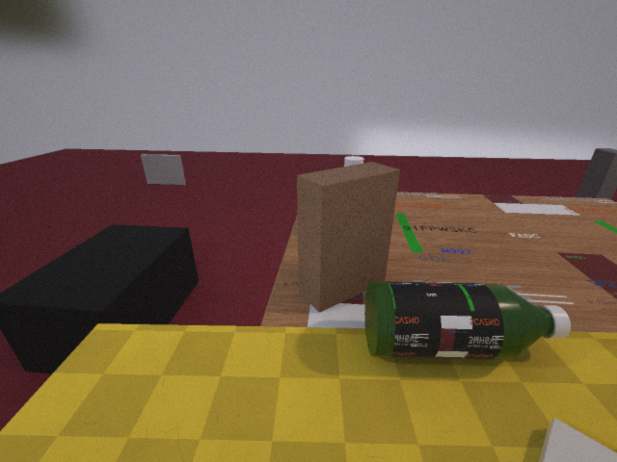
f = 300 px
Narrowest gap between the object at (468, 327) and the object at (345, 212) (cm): 3.6
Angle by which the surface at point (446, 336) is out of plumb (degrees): 18
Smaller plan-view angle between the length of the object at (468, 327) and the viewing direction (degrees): 88
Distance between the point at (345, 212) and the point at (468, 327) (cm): 15.1
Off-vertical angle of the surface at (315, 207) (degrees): 0
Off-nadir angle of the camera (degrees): 64
